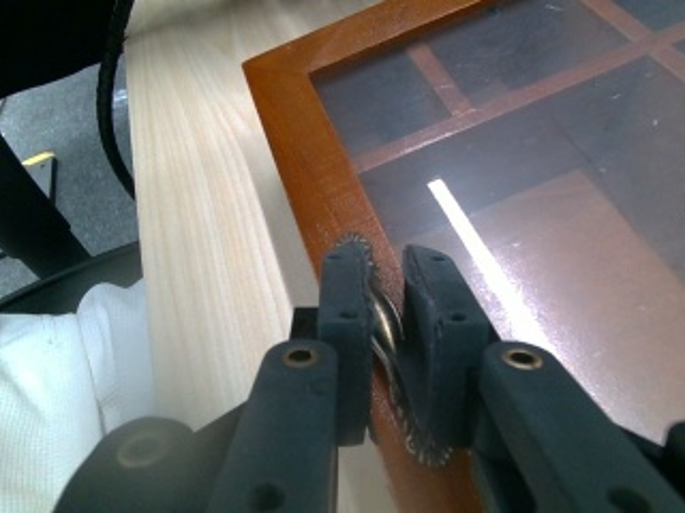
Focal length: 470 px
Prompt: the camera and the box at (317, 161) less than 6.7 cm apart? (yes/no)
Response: no

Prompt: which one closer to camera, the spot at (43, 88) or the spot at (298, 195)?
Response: the spot at (298, 195)

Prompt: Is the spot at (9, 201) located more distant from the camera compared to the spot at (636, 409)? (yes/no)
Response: yes

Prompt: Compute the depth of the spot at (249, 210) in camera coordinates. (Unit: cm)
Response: about 22.4 cm

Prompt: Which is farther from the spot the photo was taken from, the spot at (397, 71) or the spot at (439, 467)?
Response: the spot at (397, 71)

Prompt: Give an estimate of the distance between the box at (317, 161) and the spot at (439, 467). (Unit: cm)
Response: about 10.0 cm

